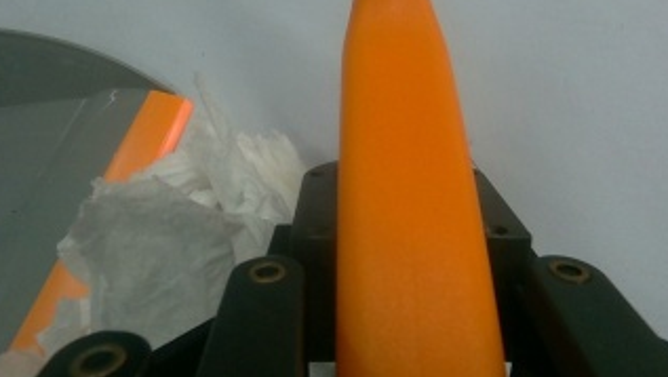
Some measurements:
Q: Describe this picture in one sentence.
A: A black gripper with a long orange piece in the middle is over a pale surface, with crumpled white tissue and a grey object with an orange strip to the left.
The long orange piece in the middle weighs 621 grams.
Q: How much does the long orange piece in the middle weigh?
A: 621 grams
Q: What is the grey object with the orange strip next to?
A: It is next to the crumpled white tissue.
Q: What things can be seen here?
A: A black gripper, a long orange piece, crumpled white tissue, a grey object with an orange strip and a pale surface.
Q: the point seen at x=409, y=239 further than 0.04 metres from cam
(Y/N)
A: Y.
